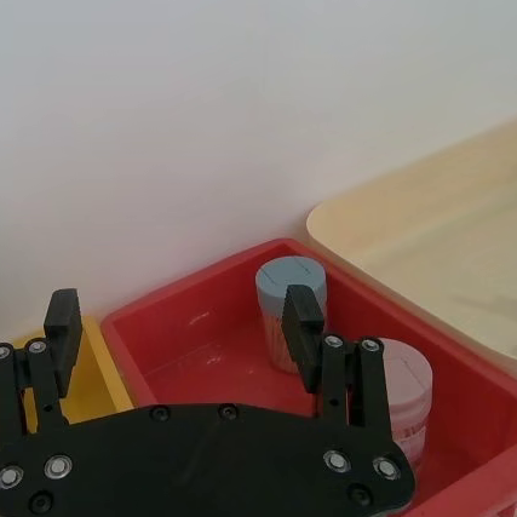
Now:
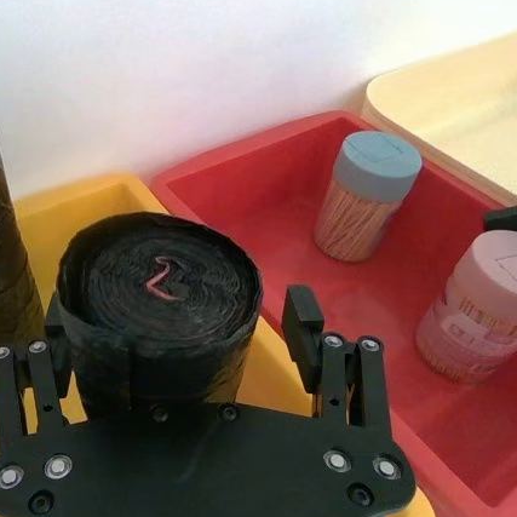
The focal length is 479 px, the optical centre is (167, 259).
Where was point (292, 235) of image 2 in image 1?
[252, 352]
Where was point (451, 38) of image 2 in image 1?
[396, 155]
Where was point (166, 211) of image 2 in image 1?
[107, 344]
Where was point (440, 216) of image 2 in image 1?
[363, 325]
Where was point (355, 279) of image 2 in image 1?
[302, 390]
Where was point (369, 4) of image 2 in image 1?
[282, 152]
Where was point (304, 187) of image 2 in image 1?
hidden
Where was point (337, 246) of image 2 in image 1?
[282, 360]
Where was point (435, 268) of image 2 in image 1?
hidden
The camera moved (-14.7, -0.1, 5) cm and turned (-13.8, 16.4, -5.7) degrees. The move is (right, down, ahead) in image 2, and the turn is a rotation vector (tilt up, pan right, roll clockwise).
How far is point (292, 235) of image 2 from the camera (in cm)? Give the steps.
In image 1: (252, 352)
Lens distortion: small
Corrected for the turn = (252, 352) rotated by (13.8, -16.4, 5.7) degrees = (109, 236)
Parallax in x = 109 - 292 = -183 px
Pixels from centre = 109 - 167 = -58 px
Depth = (focal length × move right - pixels from centre × move ahead) / parallax = (479 × (-14.7) - (-58) × 5) / (-183) = (-7041.3 - (-290)) / (-183) = -6751.3 / (-183) = 36.9 cm
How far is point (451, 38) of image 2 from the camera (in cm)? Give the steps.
In image 1: (396, 155)
Lens distortion: small
Corrected for the turn = (396, 155) rotated by (13.8, -16.4, 5.7) degrees = (269, 58)
Parallax in x = 269 - 451 = -182 px
Pixels from centre = 269 - 167 = 102 px
Depth = (focal length × move right - pixels from centre × move ahead) / parallax = (479 × (-14.7) - 102 × 5) / (-182) = (-7041.3 - 510) / (-182) = -7551.3 / (-182) = 41.5 cm
